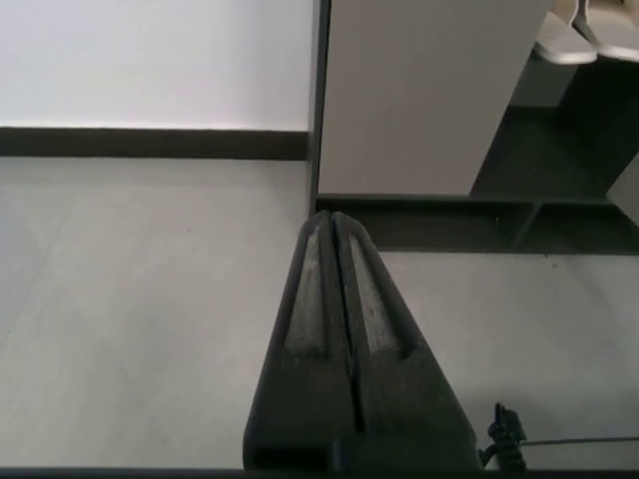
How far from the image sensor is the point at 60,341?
548mm

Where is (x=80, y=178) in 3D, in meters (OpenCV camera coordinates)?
(-0.423, -0.107, 0.747)

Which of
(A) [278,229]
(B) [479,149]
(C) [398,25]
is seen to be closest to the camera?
(C) [398,25]

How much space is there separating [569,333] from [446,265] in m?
0.192

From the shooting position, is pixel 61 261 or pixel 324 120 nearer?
pixel 324 120

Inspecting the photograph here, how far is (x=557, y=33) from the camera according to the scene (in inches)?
20.51

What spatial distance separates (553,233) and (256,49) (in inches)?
22.46

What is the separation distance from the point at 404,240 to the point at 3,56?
681mm

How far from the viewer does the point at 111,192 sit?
73.2 centimetres

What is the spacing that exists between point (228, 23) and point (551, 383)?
2.208 feet

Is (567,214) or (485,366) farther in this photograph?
(567,214)

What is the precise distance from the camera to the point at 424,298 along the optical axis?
2.120 ft

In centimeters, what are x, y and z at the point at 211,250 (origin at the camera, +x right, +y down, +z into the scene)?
(-16.9, 1.8, 66.9)

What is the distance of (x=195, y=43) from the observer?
0.653 metres

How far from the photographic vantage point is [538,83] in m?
0.731

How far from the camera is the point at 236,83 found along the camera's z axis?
0.708 m

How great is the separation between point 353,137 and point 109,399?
427 millimetres

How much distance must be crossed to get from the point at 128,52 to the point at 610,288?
832 millimetres

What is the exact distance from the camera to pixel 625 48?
19.71 inches

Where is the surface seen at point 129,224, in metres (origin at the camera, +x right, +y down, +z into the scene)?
(-0.308, -0.025, 0.689)

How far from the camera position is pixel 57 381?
20.26 inches

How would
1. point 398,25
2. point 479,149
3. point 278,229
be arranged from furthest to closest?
point 278,229 → point 479,149 → point 398,25

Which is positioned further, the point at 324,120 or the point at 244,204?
the point at 244,204
